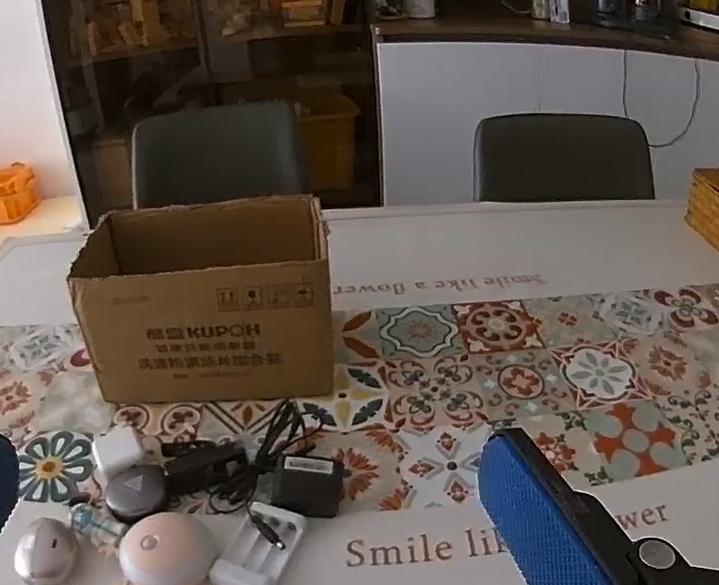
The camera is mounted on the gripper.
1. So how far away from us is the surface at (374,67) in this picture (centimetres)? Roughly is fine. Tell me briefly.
Along the camera's viewing axis, the surface at (374,67) is 130 centimetres out.
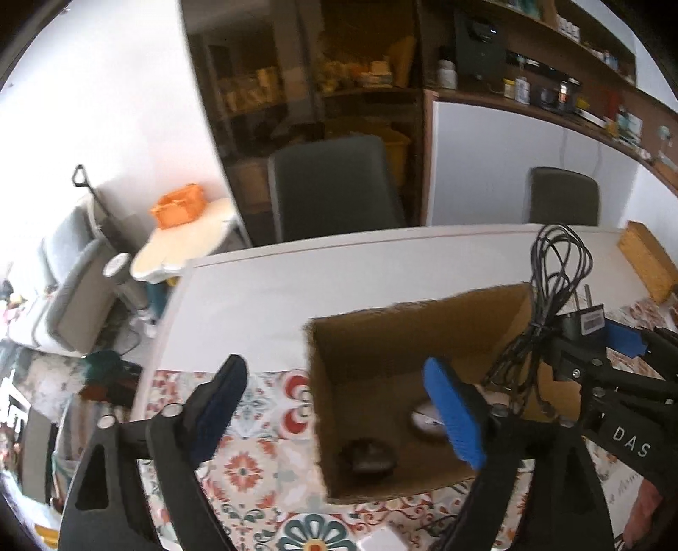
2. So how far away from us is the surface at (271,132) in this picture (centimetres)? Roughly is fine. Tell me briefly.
Along the camera's viewing axis, the surface at (271,132) is 89 centimetres out.
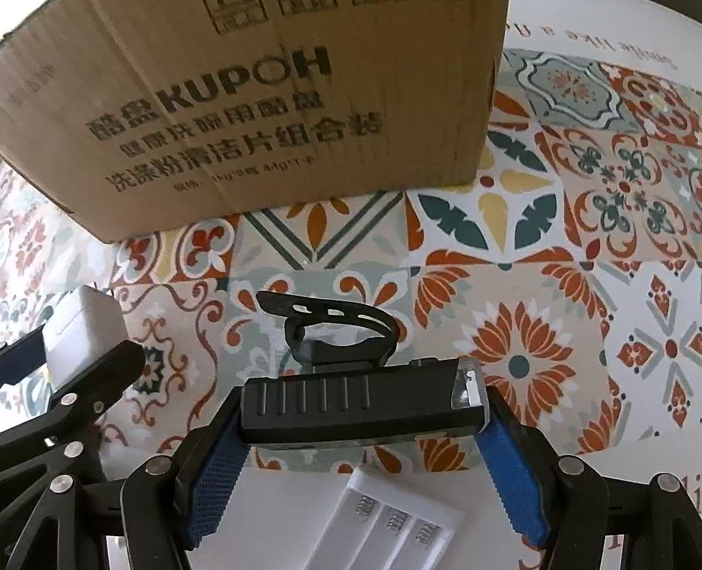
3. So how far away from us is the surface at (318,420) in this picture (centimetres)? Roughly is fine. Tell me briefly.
Along the camera's viewing axis, the surface at (318,420) is 10 centimetres out.
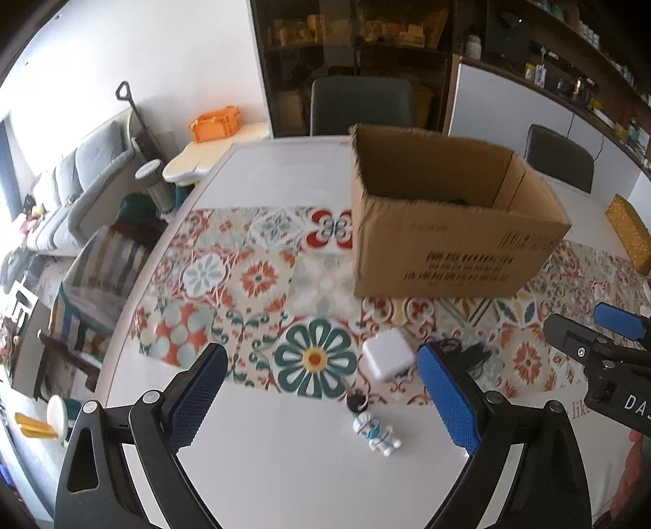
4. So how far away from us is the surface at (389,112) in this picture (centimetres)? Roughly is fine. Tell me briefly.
Along the camera's viewing axis, the surface at (389,112) is 73 centimetres out.
